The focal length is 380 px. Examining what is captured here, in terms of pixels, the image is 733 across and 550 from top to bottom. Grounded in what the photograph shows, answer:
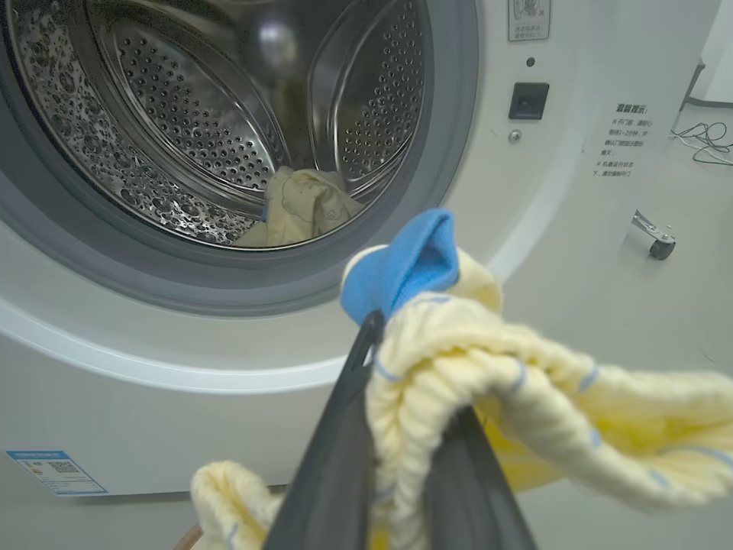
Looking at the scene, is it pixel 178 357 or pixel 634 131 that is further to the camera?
pixel 178 357

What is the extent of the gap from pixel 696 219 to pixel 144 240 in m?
1.499

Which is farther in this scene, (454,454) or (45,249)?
(45,249)

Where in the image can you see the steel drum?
(198, 114)

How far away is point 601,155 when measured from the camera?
23.3 centimetres

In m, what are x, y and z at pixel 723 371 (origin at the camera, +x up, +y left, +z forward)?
(-0.183, -0.668, 0.638)

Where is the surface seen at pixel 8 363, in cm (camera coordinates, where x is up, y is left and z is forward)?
(-7.2, 29.1, 31.8)

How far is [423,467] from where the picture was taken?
0.066m

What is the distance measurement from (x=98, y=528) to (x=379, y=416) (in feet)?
1.889

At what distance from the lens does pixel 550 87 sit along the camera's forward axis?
22.2 cm

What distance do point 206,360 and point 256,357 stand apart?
0.044 meters

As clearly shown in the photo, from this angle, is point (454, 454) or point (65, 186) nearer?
point (454, 454)

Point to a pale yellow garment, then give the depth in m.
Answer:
(305, 206), 0.437 m

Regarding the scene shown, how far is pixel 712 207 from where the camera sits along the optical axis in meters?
1.190

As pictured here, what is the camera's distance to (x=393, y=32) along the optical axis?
0.502 meters

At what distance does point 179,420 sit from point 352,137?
1.455 ft

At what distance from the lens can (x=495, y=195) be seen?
10.50 inches

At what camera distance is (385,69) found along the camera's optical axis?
52.7 cm

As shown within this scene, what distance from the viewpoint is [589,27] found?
0.197 meters

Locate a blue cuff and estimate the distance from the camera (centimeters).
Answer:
(411, 260), 10.3 centimeters
